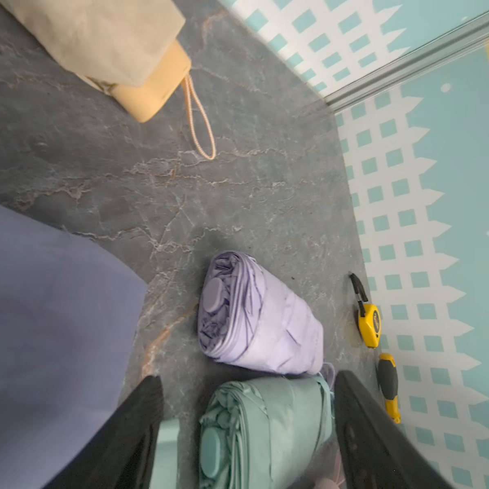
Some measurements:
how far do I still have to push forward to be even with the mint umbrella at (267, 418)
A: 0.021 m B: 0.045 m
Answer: B
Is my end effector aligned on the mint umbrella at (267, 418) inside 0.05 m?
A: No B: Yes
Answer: A
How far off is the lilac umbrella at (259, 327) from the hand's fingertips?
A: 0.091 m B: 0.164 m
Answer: A
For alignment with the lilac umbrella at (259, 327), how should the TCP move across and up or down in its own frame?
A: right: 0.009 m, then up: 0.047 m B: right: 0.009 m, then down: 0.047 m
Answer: B
